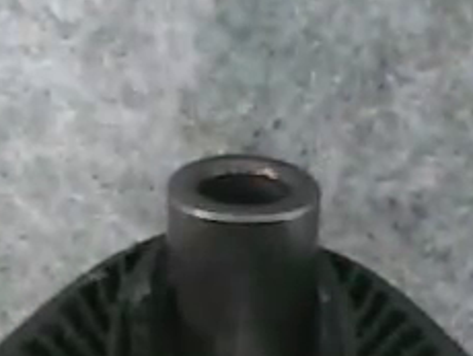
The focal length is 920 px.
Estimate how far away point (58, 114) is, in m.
0.132
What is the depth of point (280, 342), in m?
0.114
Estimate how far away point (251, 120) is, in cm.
13.3
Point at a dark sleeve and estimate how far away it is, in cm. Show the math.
Pixel: (237, 330)
Edge pixels: (168, 311), (320, 309)
Span in the image = √((320 − 168)² + (311 − 309)²) = 152 px
Physical span ≈ 1.9 cm
Depth = focal length × physical span / span in the image = 920 × 1.9 / 152 = 11.5 cm
